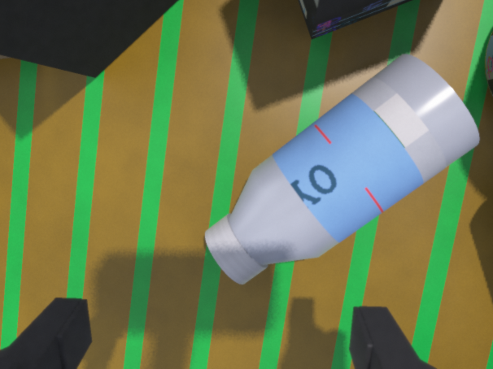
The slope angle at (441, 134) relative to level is 19°.
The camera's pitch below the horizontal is 80°.
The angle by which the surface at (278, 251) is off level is 38°.
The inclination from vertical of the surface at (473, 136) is 45°.
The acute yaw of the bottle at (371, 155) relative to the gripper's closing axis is 39°.
